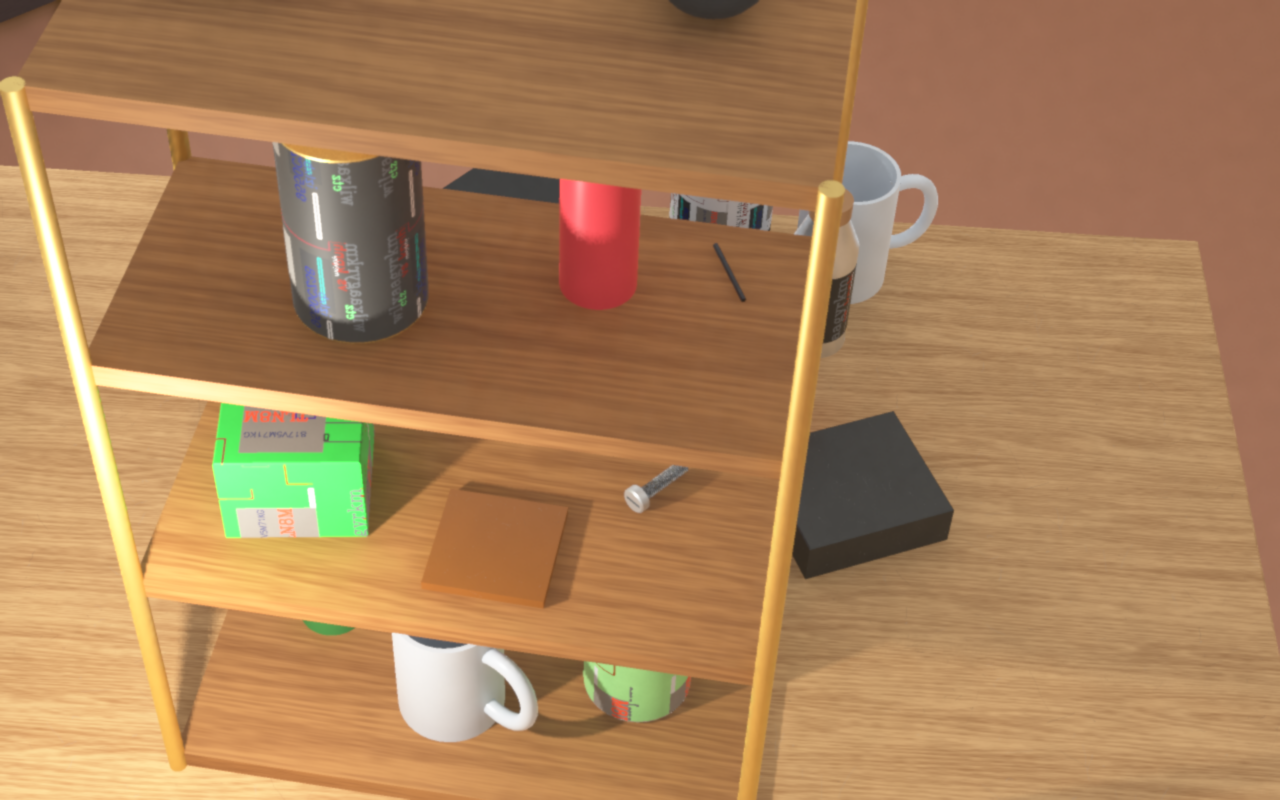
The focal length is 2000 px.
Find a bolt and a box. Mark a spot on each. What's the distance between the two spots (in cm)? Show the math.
Bolt: pixel (644, 493), depth ~ 110.6 cm
Box: pixel (292, 473), depth ~ 105.5 cm
Offset in the image plane ~ 18.6 cm
Depth offset = 110.6 - 105.5 = 5.1 cm
Straight-line distance = sqrt(offset in the image plane**2 + depth offset**2) = sqrt(18.6**2 + 5.1**2) = 19.3 cm
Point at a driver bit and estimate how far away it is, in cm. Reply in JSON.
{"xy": [729, 272], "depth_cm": 100.4}
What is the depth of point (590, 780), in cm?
119.0
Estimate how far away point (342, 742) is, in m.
1.202
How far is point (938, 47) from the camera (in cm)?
277.4
